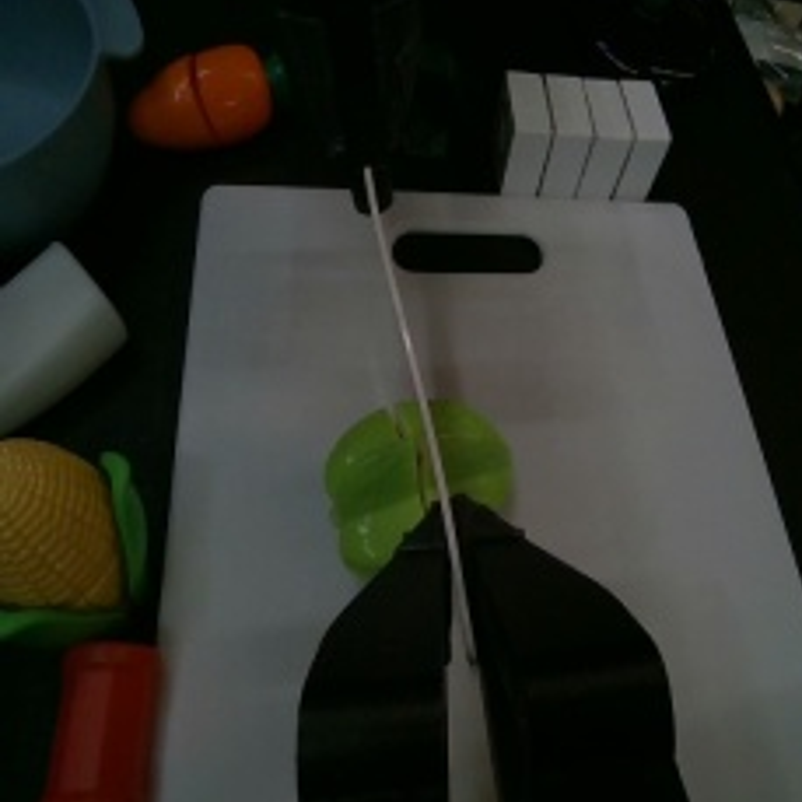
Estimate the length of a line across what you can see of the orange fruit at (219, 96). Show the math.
Real span ≈ 7.1 cm
Opposite edges: (130, 119), (269, 84)
Span in pixels = √((269 − 130)² + (119 − 84)²) = 143 px
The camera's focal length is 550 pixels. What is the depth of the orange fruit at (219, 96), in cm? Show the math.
Distance = focal length × real span / span in pixels = 550 × 7.1 / 143 = 27.3 cm
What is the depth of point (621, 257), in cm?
31.3
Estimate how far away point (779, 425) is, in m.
0.29
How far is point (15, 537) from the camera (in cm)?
15.0
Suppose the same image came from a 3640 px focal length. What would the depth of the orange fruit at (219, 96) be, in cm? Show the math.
Distance = focal length × real span / span in pixels = 3640 × 7.1 / 143 = 180.7 cm
